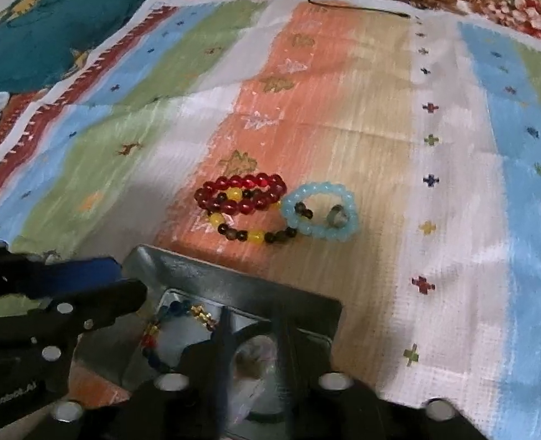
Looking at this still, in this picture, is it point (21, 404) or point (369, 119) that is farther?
point (369, 119)

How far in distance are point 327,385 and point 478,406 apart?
189mm

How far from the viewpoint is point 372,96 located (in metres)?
0.380

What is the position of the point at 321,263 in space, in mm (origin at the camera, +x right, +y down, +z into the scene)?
(40, 34, 265)

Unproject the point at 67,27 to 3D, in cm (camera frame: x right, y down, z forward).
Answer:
(-41.7, -41.1, 53.8)

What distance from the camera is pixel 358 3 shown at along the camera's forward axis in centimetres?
56.1

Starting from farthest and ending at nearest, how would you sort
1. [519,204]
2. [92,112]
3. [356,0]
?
[356,0] → [92,112] → [519,204]

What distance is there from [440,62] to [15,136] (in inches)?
26.88

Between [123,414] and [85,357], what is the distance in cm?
16.2

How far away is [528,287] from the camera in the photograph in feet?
0.738

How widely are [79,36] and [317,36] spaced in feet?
1.570

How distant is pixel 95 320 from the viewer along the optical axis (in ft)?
0.405

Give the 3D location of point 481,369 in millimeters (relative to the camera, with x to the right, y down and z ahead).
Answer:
(154, 104, 194)

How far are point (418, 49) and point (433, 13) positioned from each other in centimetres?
18.9

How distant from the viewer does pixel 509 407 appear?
0.565ft

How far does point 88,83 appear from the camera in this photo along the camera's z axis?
503mm

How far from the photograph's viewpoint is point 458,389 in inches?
7.39

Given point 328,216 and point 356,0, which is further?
point 356,0

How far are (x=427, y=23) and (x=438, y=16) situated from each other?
5.3cm

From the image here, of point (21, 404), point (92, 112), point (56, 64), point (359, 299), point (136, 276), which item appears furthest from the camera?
point (56, 64)

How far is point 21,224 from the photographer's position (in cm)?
32.2

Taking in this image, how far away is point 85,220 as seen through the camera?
0.312m
